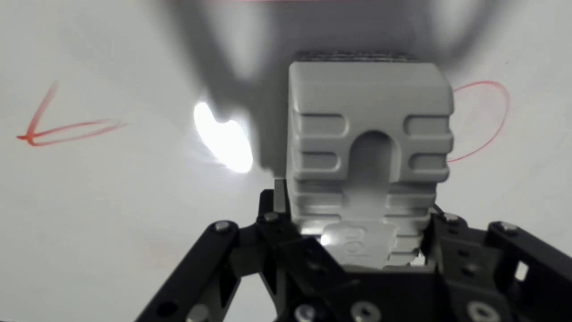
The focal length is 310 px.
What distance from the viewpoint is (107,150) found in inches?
6.28

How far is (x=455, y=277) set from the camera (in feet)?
0.275

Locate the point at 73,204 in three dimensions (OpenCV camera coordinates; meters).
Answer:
(-0.123, 0.026, 0.181)

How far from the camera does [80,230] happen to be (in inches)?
7.68

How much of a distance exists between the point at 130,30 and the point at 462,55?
0.145 m

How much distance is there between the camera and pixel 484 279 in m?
0.083

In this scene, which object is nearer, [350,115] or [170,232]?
[350,115]

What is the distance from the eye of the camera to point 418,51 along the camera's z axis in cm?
13.6

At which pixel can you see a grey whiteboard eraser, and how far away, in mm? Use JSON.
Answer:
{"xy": [371, 99], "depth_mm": 107}

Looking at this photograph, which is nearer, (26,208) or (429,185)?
(429,185)

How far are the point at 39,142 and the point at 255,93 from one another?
111 mm

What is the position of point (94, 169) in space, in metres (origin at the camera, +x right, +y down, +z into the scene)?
(-0.102, 0.005, 0.166)

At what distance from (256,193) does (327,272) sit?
10.6cm

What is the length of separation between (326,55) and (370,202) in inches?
2.58

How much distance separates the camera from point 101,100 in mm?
143

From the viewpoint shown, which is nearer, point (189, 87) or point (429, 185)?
point (429, 185)

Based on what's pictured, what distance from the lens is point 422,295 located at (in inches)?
3.36

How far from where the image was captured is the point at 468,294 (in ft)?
0.253
